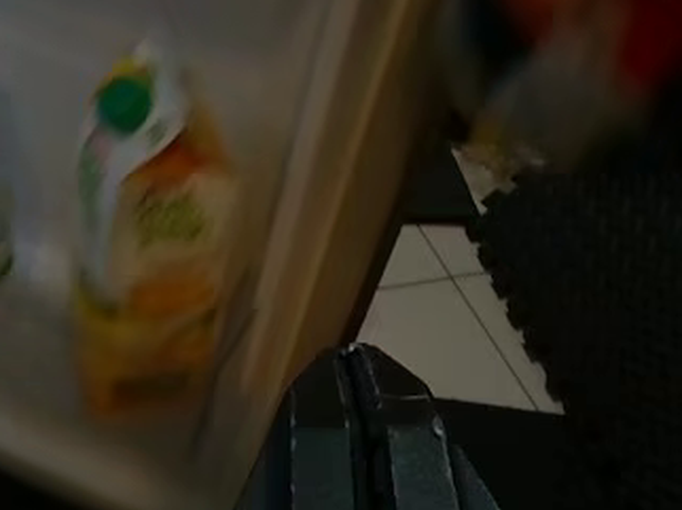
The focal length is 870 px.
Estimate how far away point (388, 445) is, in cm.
8.1
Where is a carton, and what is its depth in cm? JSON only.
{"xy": [151, 244], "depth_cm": 37.0}
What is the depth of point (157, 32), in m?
0.378
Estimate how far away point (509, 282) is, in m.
1.143
